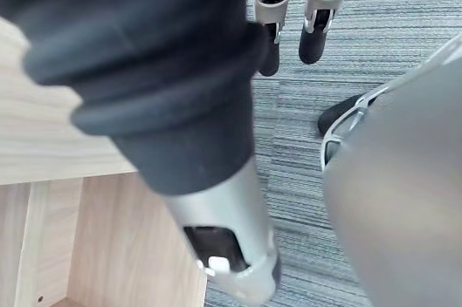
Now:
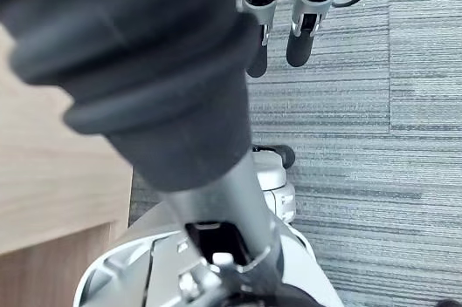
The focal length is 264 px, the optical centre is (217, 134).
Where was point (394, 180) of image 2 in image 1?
out of view
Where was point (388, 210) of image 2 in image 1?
out of view
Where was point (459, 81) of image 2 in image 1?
out of view
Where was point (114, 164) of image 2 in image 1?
hidden
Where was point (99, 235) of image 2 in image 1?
hidden
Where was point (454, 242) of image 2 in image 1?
out of view
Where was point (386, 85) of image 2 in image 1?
out of view
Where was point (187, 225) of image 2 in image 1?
on the gripper
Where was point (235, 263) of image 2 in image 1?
on the gripper
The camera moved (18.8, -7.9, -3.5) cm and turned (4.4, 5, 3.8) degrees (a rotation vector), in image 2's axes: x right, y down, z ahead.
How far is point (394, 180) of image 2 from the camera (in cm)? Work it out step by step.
In image 1: out of view, so can't triangulate
Depth ≈ 52.2 cm
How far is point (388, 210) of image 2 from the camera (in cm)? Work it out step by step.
In image 1: out of view, so can't triangulate
Depth ≈ 51.9 cm
